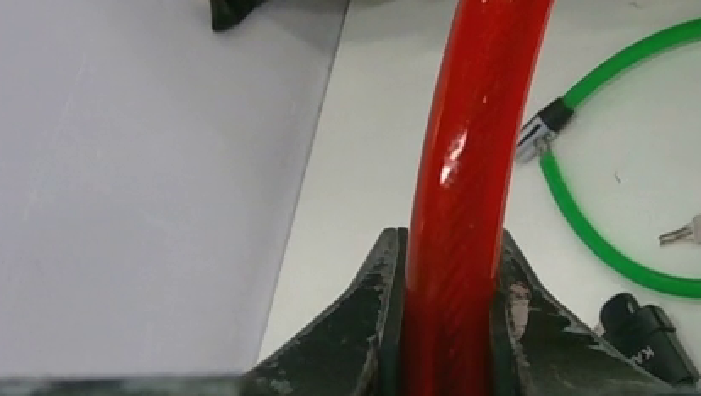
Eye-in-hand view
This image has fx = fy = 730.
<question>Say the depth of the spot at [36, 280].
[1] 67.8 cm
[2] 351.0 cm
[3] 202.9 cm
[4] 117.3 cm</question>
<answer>[1]</answer>
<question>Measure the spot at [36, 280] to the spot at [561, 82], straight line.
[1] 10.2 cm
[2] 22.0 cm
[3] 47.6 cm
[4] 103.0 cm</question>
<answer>[3]</answer>
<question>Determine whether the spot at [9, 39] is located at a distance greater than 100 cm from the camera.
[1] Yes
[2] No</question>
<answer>[2]</answer>
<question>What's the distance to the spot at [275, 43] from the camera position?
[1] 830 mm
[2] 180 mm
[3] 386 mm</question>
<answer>[1]</answer>
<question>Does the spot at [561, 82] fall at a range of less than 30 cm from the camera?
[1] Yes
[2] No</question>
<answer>[2]</answer>
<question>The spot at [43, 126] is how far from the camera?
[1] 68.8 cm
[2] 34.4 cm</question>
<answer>[1]</answer>
